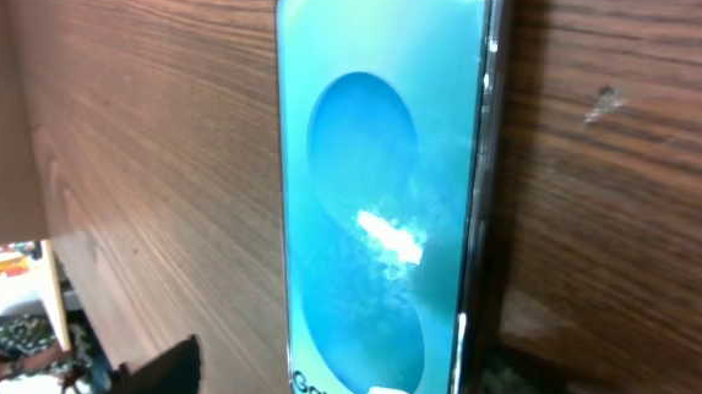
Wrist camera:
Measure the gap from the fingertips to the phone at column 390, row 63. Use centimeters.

About 6.9 centimeters

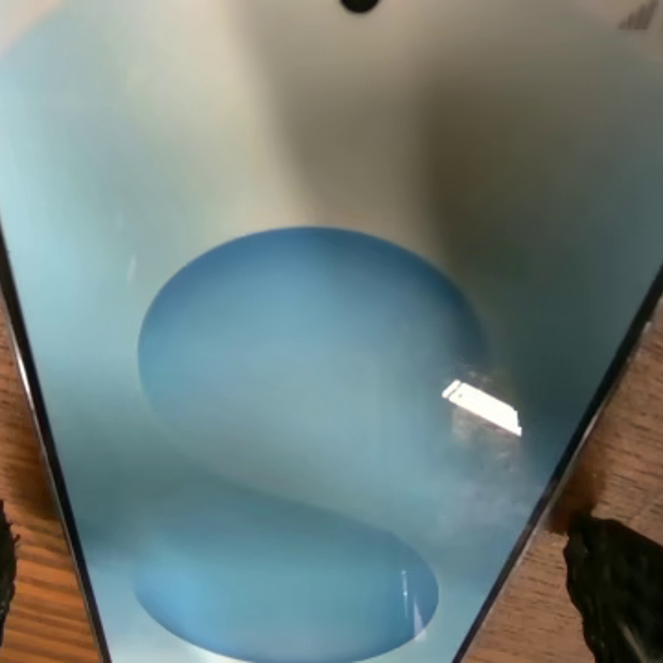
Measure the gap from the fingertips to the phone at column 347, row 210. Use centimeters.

About 5.6 centimeters

